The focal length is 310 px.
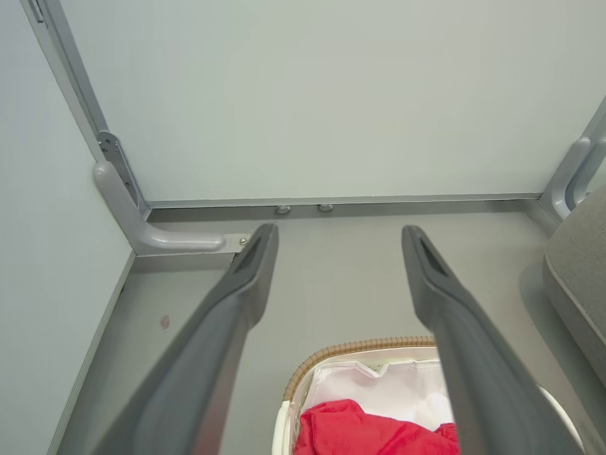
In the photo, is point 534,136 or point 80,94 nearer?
point 80,94

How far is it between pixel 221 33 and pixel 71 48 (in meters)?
0.216

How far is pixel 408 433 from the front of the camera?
1.049 feet

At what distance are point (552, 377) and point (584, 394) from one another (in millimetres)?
51

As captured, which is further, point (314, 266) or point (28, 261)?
point (314, 266)

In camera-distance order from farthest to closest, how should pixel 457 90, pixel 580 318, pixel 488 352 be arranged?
pixel 457 90 → pixel 580 318 → pixel 488 352

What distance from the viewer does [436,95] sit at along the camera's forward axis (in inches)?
20.69

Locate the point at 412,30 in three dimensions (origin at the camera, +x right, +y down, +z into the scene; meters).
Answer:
(0.171, -0.309, 0.452)

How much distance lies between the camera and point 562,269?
46.8 centimetres

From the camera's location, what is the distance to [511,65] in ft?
1.616

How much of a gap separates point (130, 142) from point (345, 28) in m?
0.414

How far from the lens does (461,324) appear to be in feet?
0.225

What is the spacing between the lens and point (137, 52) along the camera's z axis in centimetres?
46.0

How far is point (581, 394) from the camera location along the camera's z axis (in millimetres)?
450

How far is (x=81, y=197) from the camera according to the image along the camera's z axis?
42.2 cm

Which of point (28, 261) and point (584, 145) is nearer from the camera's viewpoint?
point (28, 261)

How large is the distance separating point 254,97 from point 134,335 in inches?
17.67

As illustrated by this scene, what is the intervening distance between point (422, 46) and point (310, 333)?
1.691ft

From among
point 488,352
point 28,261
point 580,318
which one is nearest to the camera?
point 488,352

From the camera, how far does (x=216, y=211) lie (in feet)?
2.482

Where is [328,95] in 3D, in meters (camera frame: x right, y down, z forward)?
(0.045, -0.228, 0.518)

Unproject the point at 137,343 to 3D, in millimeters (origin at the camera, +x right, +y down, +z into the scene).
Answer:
(-271, 191, 530)

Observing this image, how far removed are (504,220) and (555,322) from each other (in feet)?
0.934
